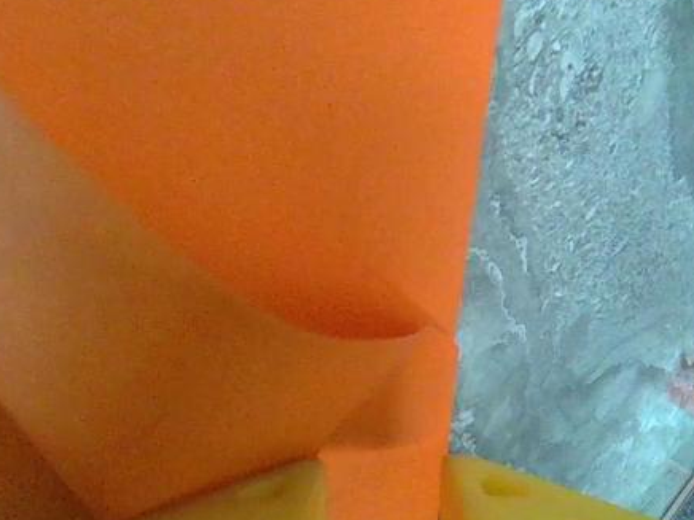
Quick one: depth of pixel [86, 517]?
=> I'd say 65 millimeters.
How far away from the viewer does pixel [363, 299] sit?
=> About 80 millimeters from the camera.
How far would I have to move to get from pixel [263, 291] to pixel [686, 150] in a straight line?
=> It comes to 126 millimeters.
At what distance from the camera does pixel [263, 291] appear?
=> About 70 millimeters.
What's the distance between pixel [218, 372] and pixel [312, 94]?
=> Around 32 millimeters.
